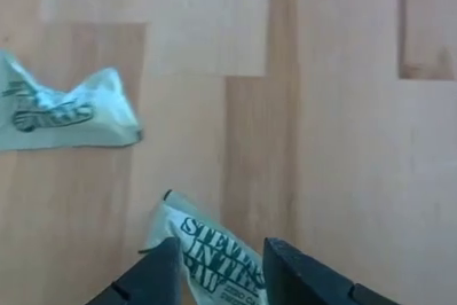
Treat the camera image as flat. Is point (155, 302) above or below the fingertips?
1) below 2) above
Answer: 1
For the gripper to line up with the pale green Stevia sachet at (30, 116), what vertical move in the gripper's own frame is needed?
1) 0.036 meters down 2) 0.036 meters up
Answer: 2
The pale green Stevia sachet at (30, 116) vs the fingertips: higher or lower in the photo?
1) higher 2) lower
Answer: 1
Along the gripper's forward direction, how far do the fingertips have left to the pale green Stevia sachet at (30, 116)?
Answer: 0.031 meters.
